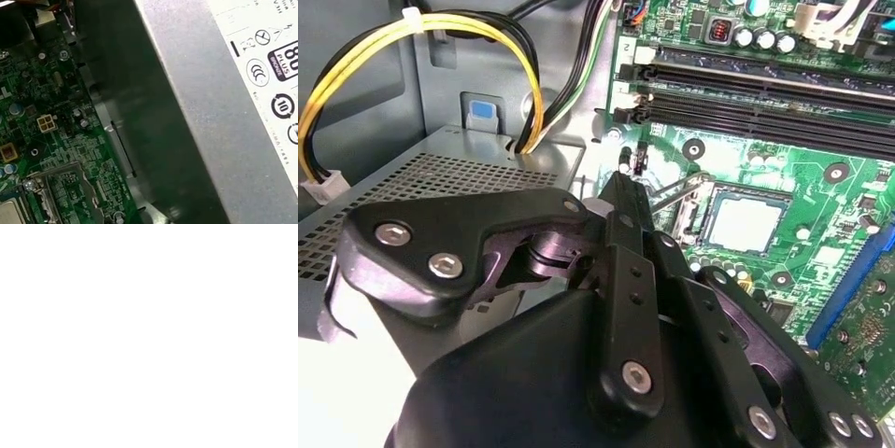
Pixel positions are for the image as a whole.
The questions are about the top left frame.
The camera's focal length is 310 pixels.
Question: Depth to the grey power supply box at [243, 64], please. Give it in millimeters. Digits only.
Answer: 86

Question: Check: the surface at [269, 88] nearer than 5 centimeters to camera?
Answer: No

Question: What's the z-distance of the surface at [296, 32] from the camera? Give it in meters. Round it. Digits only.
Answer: 0.09

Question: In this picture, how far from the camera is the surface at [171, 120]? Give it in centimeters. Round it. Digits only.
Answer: 9

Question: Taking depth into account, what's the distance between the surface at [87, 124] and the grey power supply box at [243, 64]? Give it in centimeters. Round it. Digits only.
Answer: 14

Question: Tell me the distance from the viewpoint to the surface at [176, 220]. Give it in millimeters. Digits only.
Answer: 145

